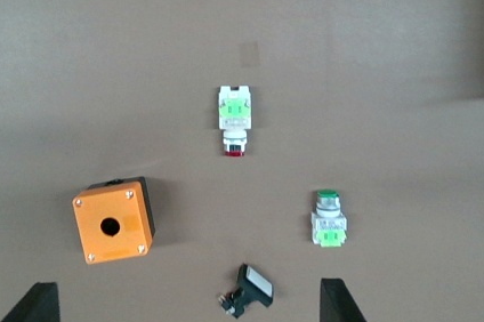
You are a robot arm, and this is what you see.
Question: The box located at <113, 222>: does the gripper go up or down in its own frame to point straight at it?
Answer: down

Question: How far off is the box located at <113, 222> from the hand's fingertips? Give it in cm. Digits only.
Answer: 35.8

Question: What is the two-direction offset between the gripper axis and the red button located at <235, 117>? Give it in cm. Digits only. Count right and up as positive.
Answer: 2.7, 3.9

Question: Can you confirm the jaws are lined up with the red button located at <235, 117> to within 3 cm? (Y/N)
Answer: N

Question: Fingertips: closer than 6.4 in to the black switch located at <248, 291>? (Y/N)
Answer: N

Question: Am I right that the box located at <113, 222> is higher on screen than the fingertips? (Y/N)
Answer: Y

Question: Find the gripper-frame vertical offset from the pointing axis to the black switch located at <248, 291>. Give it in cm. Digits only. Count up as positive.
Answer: -17.1

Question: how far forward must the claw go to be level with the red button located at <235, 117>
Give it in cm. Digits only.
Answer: 35.4

